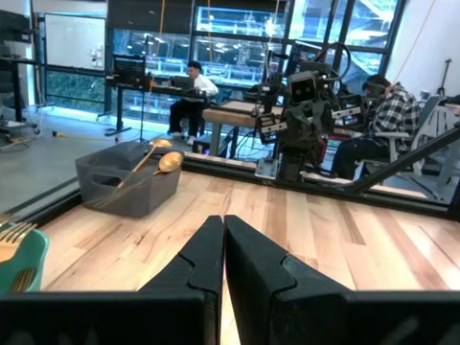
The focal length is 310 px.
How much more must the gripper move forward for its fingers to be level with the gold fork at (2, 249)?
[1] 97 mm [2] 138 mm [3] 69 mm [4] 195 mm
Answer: 2
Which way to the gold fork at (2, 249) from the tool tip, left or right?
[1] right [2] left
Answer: 2
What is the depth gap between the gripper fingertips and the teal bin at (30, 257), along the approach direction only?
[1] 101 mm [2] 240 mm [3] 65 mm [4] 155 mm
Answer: 4
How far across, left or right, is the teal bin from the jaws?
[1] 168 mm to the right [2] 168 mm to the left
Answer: 2
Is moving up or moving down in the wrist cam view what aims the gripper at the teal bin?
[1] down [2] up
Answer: 1
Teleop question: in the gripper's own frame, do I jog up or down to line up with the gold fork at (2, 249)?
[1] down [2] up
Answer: 1
